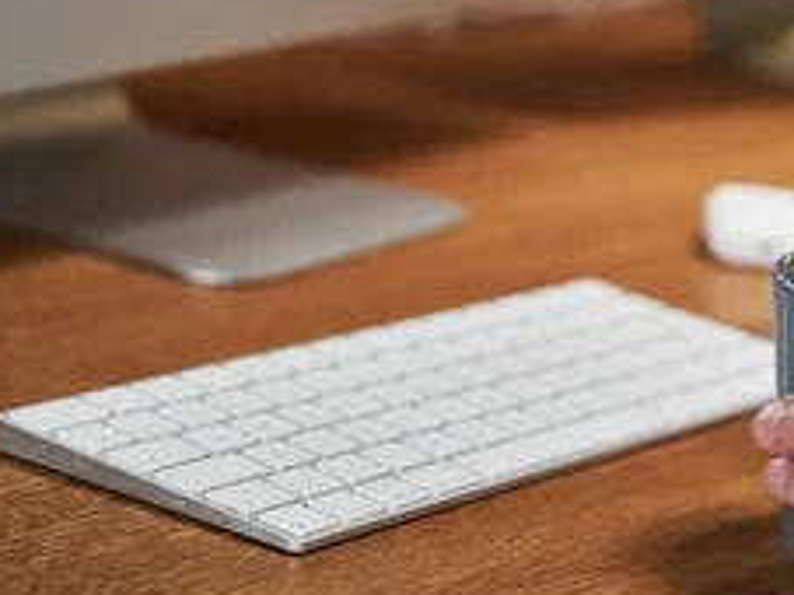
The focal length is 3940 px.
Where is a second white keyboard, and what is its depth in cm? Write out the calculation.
Location: (400, 414)
Edges: (1, 449), (771, 358)
Span in pixels = √((771 − 1)² + (449 − 358)²) = 775 px
Real span ≈ 23.9 cm
Depth = focal length × real span ÷ span in pixels = 3940 × 23.9 ÷ 775 = 121.5 cm
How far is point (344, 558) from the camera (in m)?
1.14
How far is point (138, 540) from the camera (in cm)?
113.2
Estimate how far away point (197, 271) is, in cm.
134.6
